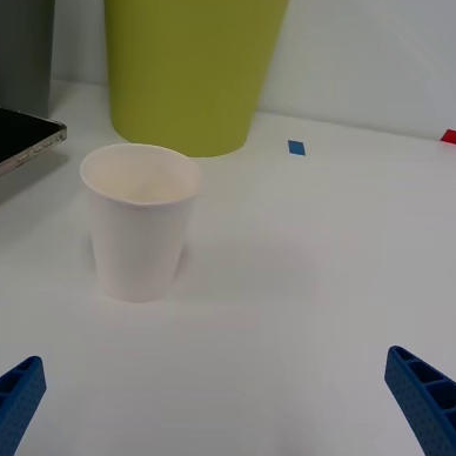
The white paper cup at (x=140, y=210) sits 24.7 centimetres from the camera.
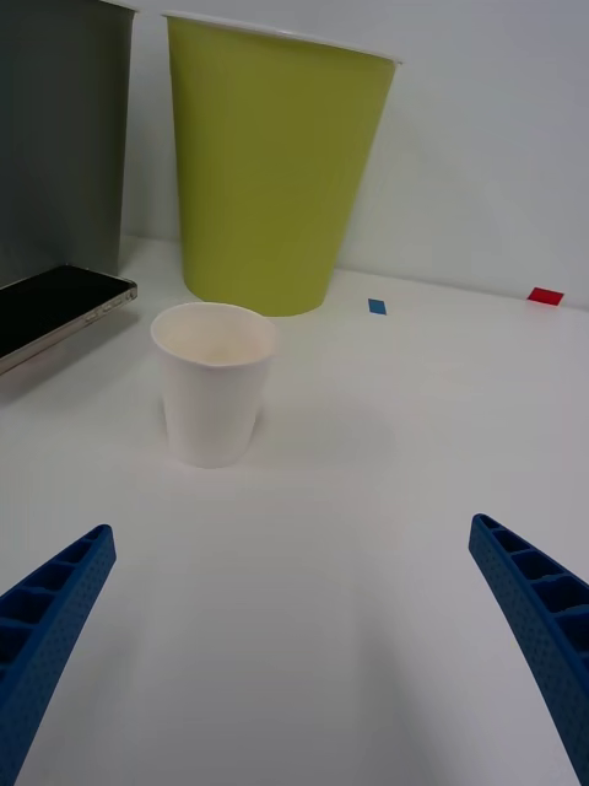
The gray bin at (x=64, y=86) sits 34.7 centimetres from the camera.
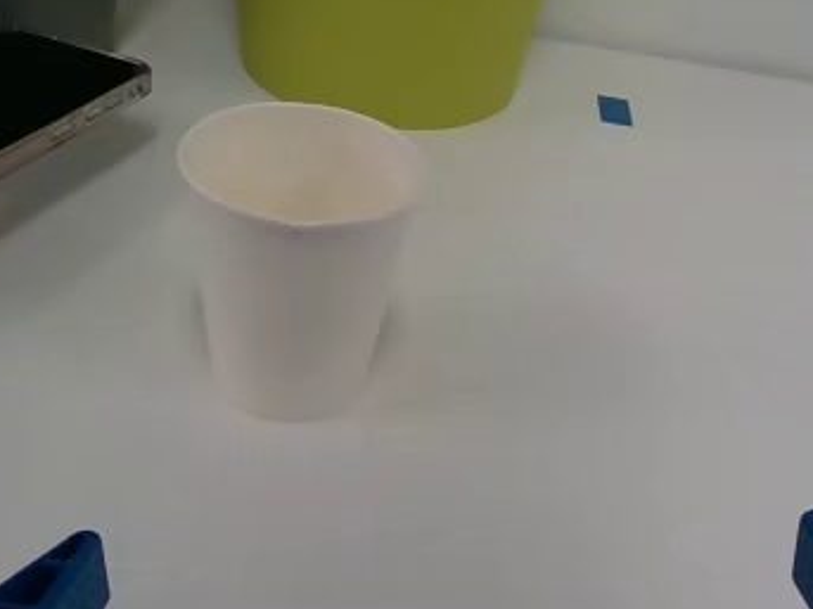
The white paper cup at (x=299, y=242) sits 24.7 centimetres from the camera.
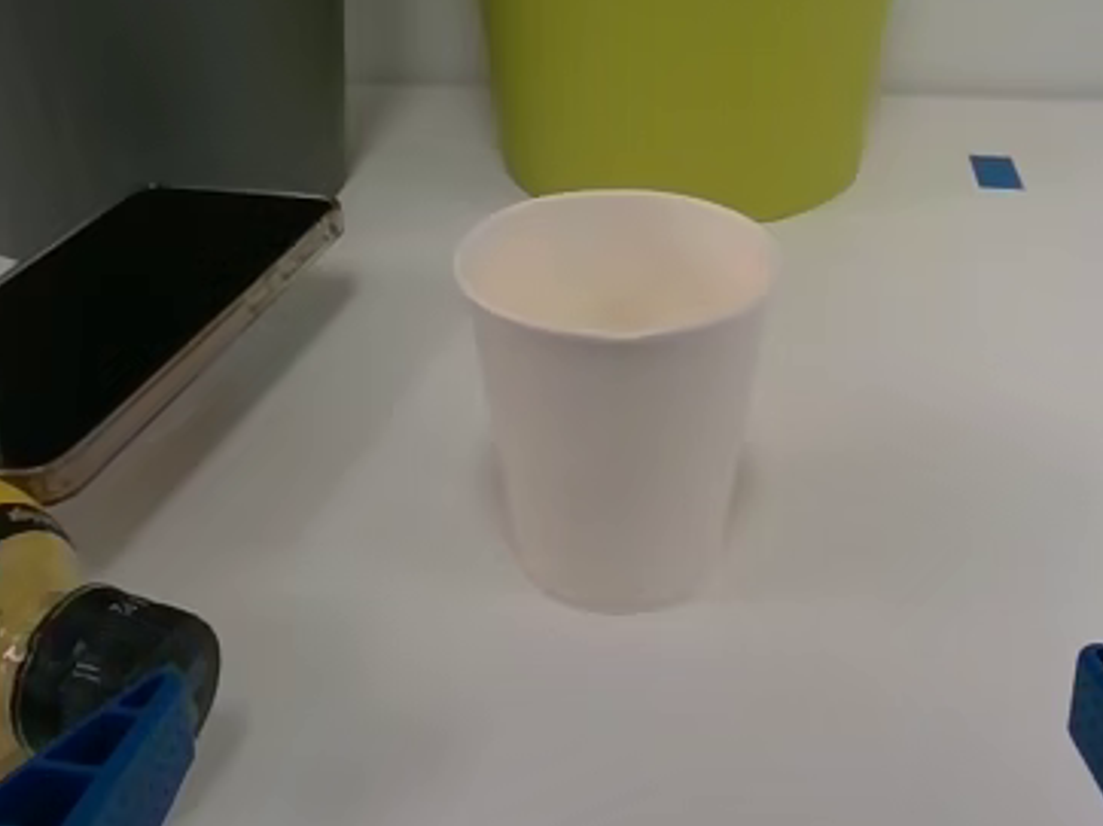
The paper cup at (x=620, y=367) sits 23.9 centimetres from the camera.
